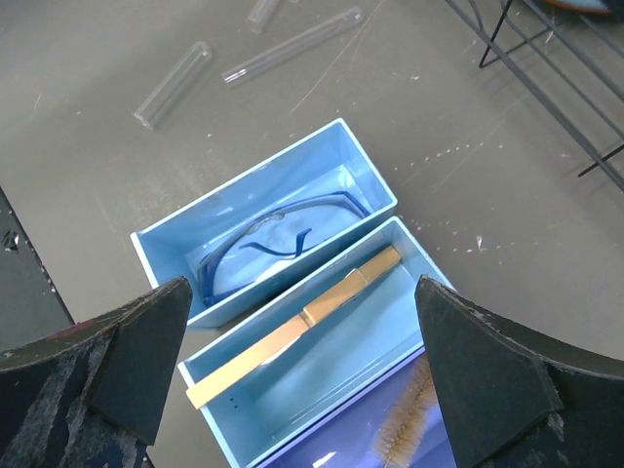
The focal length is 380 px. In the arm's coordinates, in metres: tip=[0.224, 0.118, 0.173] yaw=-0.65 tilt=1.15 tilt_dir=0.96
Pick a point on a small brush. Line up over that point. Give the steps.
Small brush: at (402, 431)
Going straight down, the gripper lands at: (319, 312)
Gap right in the picture ≈ 0.051 m
Gap up in the picture ≈ -0.073 m
Picture right, in the arm's axes = (cos(yaw), sin(yaw)) = (cos(-0.65), sin(-0.65)) = (0.796, -0.605)
Picture up, in the arm's axes = (-sin(yaw), cos(yaw)) = (0.605, 0.796)
Move = gap right × picture right + gap up × picture up = 0.051 × (0.796, -0.605) + (-0.073) × (0.605, 0.796) = (-0.004, -0.089) m
Target = tip + move = (0.224, 0.118) + (-0.004, -0.089) = (0.220, 0.029) m
Length of the move = √((-0.004)² + (-0.089)²) = 0.089 m
Lined up before moving (within 0.02 m)? 0.089 ≥ 0.02, so no
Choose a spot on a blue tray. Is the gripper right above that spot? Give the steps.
Blue tray: at (371, 333)
Going straight down, the gripper lands at: (319, 312)
Gap right in the picture ≈ 0.037 m
Gap up in the picture ≈ -0.013 m
Picture right, in the arm's axes = (cos(yaw), sin(yaw)) = (cos(-0.65), sin(-0.65)) = (0.796, -0.605)
Picture up, in the arm's axes = (-sin(yaw), cos(yaw)) = (0.605, 0.796)
Move = gap right × picture right + gap up × picture up = 0.037 × (0.796, -0.605) + (-0.013) × (0.605, 0.796) = (0.022, -0.033) m
Target = tip + move = (0.224, 0.118) + (0.022, -0.033) = (0.246, 0.085) m
Length of the move = √(0.022² + (-0.033)²) = 0.040 m
Lined up (within 0.02 m)? 0.040 ≥ 0.02, so no
